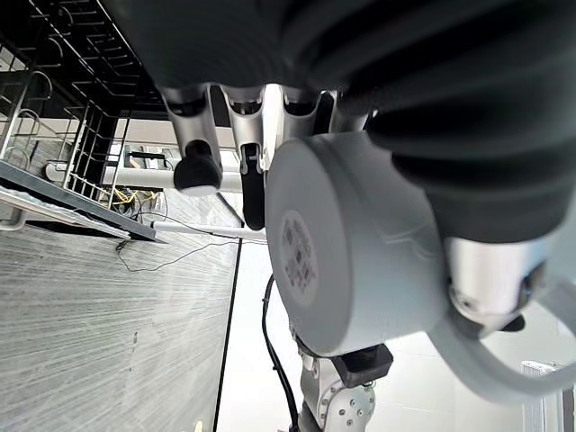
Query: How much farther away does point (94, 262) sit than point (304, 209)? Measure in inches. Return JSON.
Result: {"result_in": 41.2}
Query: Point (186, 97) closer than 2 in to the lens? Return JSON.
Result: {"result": false}
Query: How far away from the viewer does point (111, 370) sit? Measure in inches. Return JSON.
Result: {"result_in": 52.0}
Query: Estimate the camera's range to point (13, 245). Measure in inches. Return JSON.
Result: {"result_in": 32.6}
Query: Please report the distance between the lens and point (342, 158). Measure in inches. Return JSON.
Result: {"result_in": 3.4}
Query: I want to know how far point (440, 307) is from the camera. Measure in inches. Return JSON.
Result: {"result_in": 3.6}
